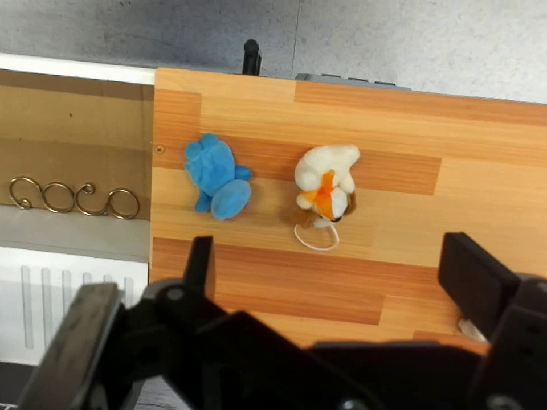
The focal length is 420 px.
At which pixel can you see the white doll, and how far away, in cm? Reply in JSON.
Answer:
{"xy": [324, 171], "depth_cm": 33.6}

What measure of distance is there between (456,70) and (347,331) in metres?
0.714

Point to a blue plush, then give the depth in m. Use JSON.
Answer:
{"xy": [215, 176], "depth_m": 0.321}

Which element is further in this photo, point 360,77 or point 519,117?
point 360,77

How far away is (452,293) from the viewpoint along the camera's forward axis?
0.155 metres

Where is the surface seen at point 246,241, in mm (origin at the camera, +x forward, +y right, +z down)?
(365, -24, 32)

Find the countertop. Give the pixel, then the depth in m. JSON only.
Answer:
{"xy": [497, 199], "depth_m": 0.360}

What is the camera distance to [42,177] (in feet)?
1.454

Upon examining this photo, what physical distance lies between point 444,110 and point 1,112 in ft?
1.380

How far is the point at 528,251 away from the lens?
375mm

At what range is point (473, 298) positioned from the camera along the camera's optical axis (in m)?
0.140

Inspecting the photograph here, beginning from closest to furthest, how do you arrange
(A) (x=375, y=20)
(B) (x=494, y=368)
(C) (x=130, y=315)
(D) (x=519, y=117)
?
(B) (x=494, y=368)
(C) (x=130, y=315)
(D) (x=519, y=117)
(A) (x=375, y=20)

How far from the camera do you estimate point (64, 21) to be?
2.800 ft

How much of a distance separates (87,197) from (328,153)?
0.909ft

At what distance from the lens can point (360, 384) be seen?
7.6cm

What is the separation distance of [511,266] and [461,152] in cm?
11.9

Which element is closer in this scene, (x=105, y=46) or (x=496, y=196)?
(x=496, y=196)

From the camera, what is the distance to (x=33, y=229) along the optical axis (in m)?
0.403

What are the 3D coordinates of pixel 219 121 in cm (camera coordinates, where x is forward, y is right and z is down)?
(33.3, -4.3, -6.7)

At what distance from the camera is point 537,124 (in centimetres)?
34.1
